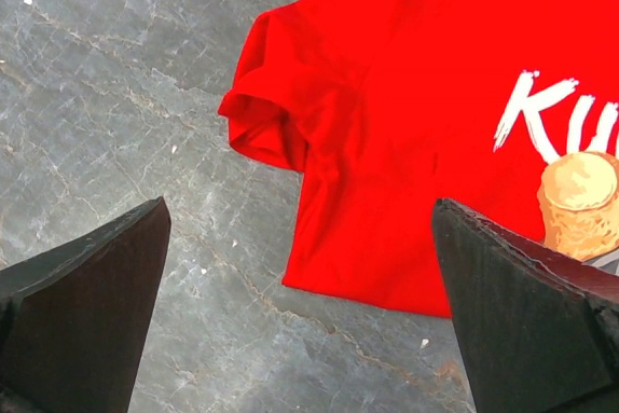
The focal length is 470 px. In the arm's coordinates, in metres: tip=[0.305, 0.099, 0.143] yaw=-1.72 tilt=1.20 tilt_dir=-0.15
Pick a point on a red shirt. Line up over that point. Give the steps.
Red shirt: at (533, 30)
Where the gripper would land: (301, 252)
Error right in the picture ≈ 0.155 m
Error up in the picture ≈ 0.143 m
Picture right, in the arm's axes = (cos(yaw), sin(yaw)) = (cos(-1.72), sin(-1.72)) = (-0.149, -0.989)
Picture up, in the arm's axes = (-sin(yaw), cos(yaw)) = (0.989, -0.149)
Move = error right × picture right + error up × picture up = 0.155 × (-0.149, -0.989) + 0.143 × (0.989, -0.149) = (0.118, -0.175) m
Goal = tip + move = (0.305, 0.099) + (0.118, -0.175) = (0.423, -0.076) m
Distance to move = √(0.118² + (-0.175)²) = 0.211 m
Lined up to begin with (within 0.02 m)? 0.211 ≥ 0.02, so no
